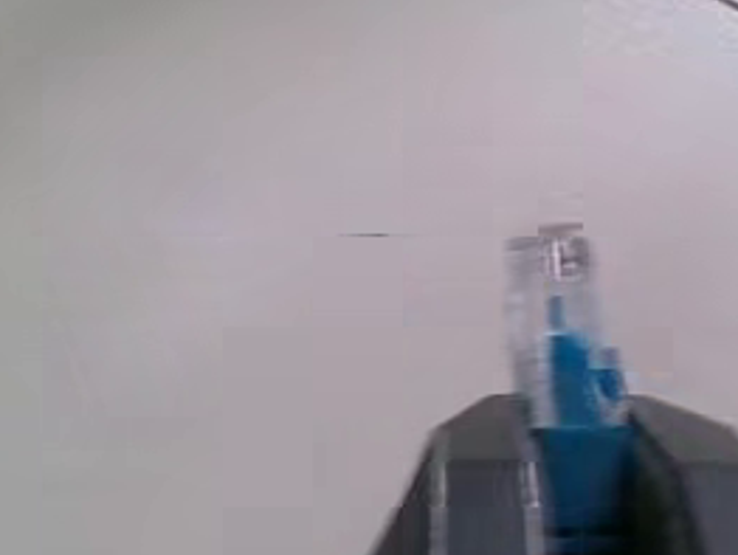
In this picture, how far from the camera is point (x=567, y=553)?
(1) 5.5 inches (2) 3.2 inches
2
Would point (x=733, y=463) be more than 1.3 inches from the camera in this shot?
(1) No (2) Yes
2
I'd like to know the distance between point (x=522, y=378) and point (x=567, y=553).
(1) 0.6 inches (2) 1.2 inches
1
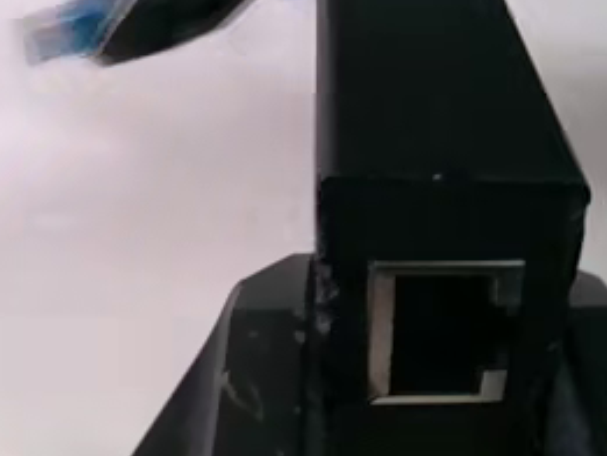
In this picture, how far from the camera is point (x=426, y=157)?
(1) 1.7 inches (2) 2.9 inches (3) 4.9 inches
2
Would point (x=519, y=375) be more than 4.5 inches from the camera in this shot?
(1) Yes (2) No
2
I'd like to know the distance between point (x=589, y=287) and point (x=426, y=157).
(1) 0.9 inches (2) 0.5 inches
1
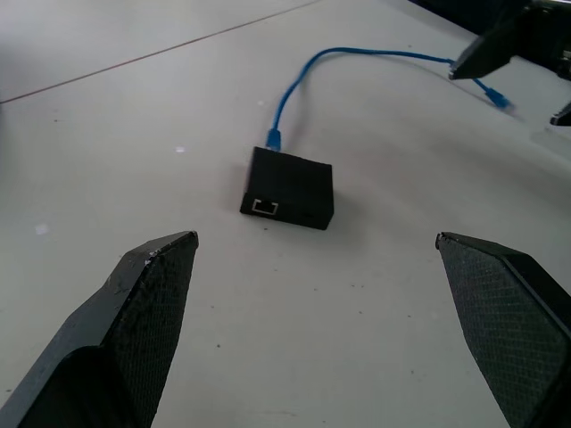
In this picture, how far from the camera is point (x=153, y=45)?
(1) 6.2 inches (2) 25.1 inches (3) 12.5 inches
3
Would point (x=509, y=19) be more than 20 inches from the camera in this shot?
(1) No (2) Yes
1
I'd like to know the distance between point (x=153, y=45) and point (x=468, y=241).
(1) 3.5 inches (2) 8.3 inches (3) 5.4 inches (4) 12.8 inches
4
